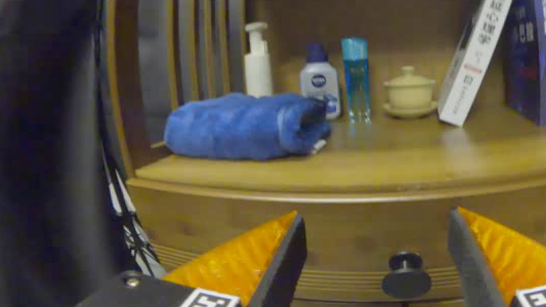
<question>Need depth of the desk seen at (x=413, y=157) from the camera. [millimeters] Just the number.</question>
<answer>297</answer>
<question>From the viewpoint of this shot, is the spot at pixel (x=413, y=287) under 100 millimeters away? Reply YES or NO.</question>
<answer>NO</answer>
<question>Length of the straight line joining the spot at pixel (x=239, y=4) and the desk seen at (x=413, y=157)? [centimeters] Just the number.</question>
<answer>44</answer>
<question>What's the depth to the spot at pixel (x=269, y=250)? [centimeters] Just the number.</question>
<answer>13</answer>
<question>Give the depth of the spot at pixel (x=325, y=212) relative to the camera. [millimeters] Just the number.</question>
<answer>261</answer>
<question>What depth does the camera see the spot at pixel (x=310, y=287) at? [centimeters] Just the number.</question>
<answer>29</answer>
